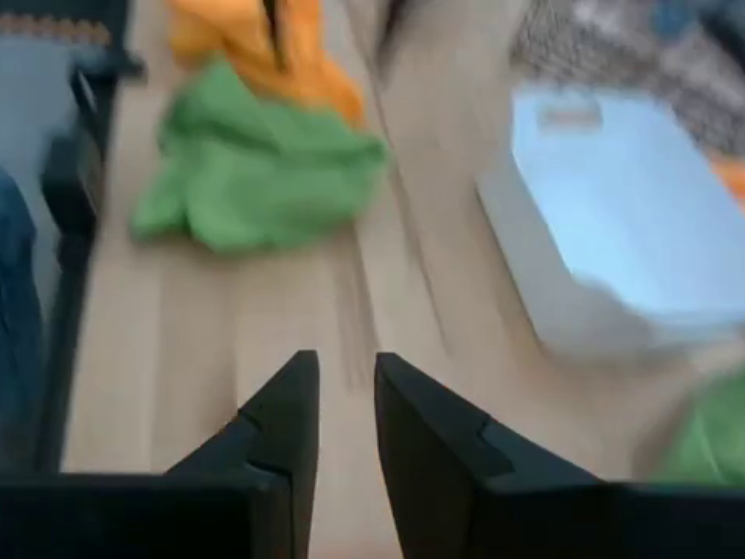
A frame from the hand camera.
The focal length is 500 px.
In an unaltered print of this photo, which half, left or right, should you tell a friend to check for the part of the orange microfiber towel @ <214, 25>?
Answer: left
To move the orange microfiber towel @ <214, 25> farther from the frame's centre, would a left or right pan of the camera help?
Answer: right
